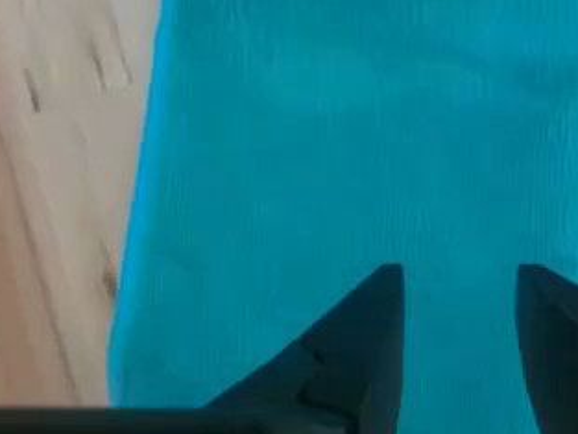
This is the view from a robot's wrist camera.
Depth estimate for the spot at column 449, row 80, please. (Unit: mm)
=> Depth: 203 mm.
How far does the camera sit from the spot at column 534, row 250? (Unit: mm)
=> 202 mm from the camera.
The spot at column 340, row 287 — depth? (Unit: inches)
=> I'd estimate 8.5 in.
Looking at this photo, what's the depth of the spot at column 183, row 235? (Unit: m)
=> Its depth is about 0.225 m.
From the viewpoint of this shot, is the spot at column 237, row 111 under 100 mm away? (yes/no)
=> No
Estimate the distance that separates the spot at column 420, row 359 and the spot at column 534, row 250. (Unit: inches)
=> Around 2.2 in, point to point.
